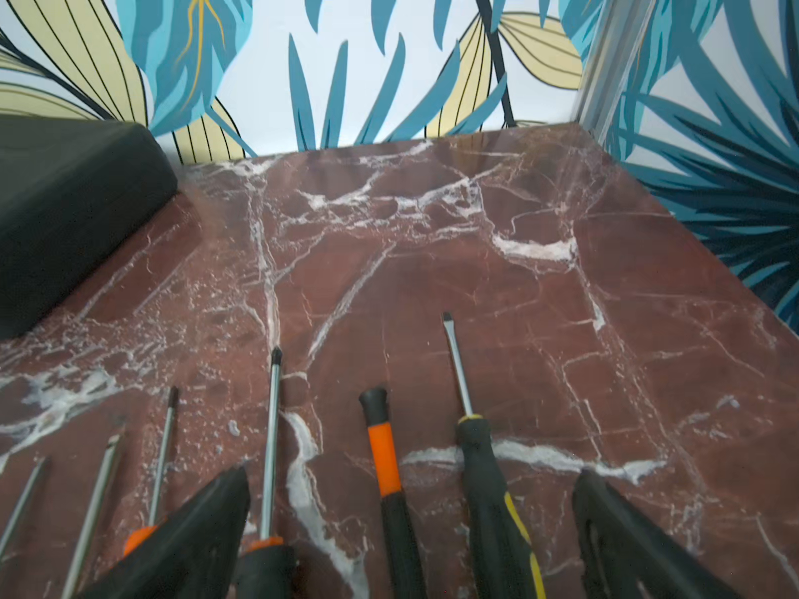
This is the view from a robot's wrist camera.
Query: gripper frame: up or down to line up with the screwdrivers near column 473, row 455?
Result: Move the gripper down.
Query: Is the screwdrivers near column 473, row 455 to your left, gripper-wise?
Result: No
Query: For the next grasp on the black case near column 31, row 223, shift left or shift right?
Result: From what I can see, left.
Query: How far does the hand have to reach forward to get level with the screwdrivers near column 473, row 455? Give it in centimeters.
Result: I'd say 4.7 centimeters.
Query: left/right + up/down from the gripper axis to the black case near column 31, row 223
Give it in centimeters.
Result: Move the gripper 25.4 centimeters left and 2.7 centimeters up.
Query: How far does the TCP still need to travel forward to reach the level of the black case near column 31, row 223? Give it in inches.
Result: About 6.2 inches along the axis.
